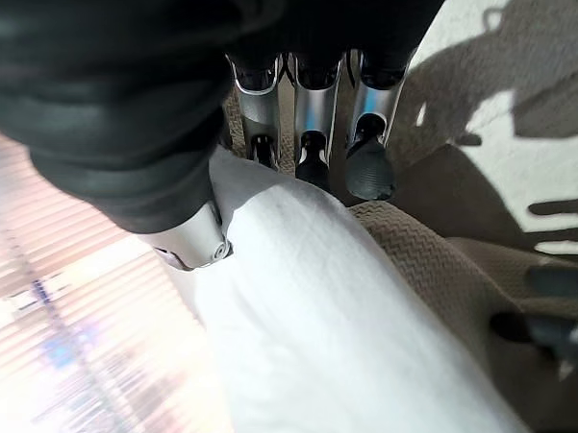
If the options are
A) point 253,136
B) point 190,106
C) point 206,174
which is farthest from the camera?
point 253,136

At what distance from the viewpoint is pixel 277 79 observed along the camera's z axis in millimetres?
130

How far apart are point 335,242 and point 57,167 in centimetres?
7.6

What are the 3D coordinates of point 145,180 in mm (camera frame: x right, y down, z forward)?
(-31, -8, 65)

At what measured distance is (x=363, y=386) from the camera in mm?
101

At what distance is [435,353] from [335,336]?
0.101 feet

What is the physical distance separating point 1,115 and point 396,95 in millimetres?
122

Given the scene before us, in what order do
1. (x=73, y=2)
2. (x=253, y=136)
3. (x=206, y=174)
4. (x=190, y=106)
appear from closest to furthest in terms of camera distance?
(x=73, y=2) → (x=190, y=106) → (x=206, y=174) → (x=253, y=136)

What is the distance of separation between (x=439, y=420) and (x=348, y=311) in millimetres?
40

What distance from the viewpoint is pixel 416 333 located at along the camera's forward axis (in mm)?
99

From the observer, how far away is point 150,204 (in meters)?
0.072

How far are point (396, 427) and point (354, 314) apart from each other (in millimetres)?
39

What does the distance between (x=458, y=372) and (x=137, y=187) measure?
10.6 cm

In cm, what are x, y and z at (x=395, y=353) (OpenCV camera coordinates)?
(3.4, 4.4, 9.8)

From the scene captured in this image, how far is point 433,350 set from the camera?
97 millimetres

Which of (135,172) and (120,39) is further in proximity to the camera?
(135,172)

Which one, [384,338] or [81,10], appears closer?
[81,10]

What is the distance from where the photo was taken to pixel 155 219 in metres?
0.077

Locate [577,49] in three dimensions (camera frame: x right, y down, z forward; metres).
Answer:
(0.232, -0.135, 0.260)

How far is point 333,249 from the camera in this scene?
0.322 feet

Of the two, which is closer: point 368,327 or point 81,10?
point 81,10

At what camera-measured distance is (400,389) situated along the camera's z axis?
9.6 centimetres

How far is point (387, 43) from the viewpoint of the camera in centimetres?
9.1
